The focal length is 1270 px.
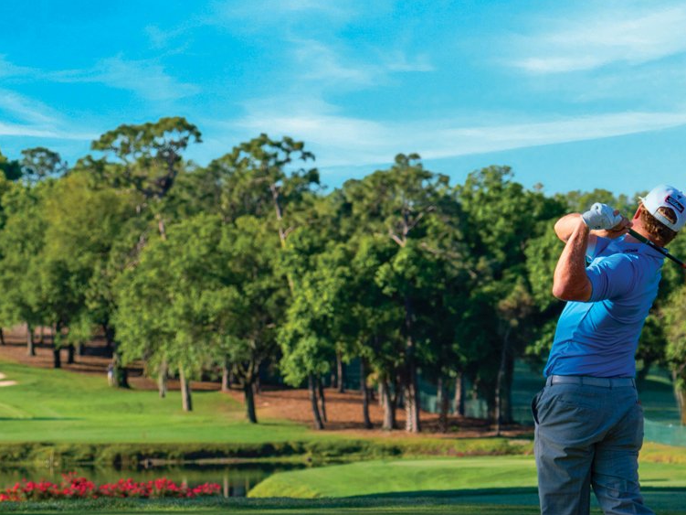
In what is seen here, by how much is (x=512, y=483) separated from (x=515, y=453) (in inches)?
636

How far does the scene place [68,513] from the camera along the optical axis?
55.2ft

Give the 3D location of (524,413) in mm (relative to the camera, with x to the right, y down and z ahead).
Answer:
(8922, 7675, 64071)

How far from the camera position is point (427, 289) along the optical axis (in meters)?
56.6

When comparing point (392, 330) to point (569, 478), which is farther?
point (392, 330)

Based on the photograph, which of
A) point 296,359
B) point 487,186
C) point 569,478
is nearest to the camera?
point 569,478

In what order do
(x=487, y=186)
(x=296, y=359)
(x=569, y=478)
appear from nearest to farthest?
(x=569, y=478) → (x=296, y=359) → (x=487, y=186)

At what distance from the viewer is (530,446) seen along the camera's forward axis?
4769cm

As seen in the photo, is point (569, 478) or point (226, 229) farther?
point (226, 229)

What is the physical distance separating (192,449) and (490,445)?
11.5 meters

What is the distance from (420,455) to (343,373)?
29753mm

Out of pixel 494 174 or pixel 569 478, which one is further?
pixel 494 174

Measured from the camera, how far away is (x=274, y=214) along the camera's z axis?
77.7 meters

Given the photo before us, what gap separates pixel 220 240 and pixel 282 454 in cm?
1532

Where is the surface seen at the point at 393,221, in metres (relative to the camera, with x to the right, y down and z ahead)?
(2.46, -1.78, 63.85)

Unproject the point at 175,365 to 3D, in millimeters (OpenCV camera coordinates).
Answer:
(-7795, 5026, 58940)

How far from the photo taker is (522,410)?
219 ft

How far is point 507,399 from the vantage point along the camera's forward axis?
193ft

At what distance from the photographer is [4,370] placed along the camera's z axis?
7710 centimetres

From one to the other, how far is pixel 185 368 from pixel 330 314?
8845 mm

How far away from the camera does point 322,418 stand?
59.0 metres

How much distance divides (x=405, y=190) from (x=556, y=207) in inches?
295

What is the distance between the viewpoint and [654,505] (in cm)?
2258
